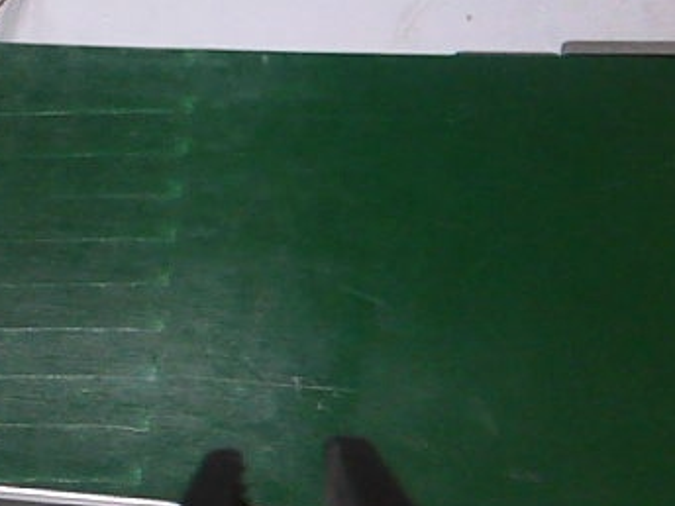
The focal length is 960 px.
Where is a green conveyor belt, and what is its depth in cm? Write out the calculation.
Pixel: (542, 273)
Opposite edges: (257, 504), (267, 53)
Span in the image = √((267 - 257)² + (504 - 53)²) = 451 px
Real span ≈ 14.4 cm
Depth = focal length × real span / span in the image = 960 × 14.4 / 451 = 30.7 cm
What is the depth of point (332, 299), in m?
0.29
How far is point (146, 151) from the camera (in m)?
0.31
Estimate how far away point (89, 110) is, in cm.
31.9
